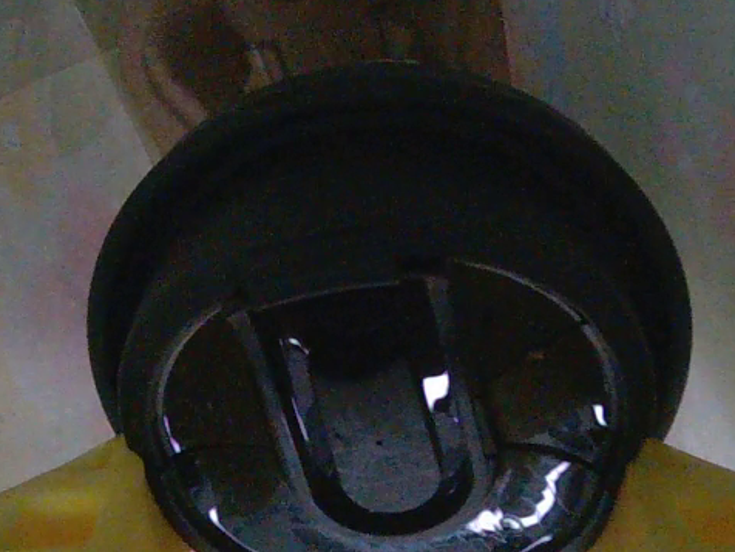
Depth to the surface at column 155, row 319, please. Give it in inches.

2.8 in

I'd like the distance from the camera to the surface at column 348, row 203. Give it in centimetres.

6.8 cm

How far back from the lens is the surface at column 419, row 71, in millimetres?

75 mm

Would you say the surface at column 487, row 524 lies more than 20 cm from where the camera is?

no

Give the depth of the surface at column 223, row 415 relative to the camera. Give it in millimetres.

76 mm

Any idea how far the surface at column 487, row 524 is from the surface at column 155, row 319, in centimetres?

5.1 cm

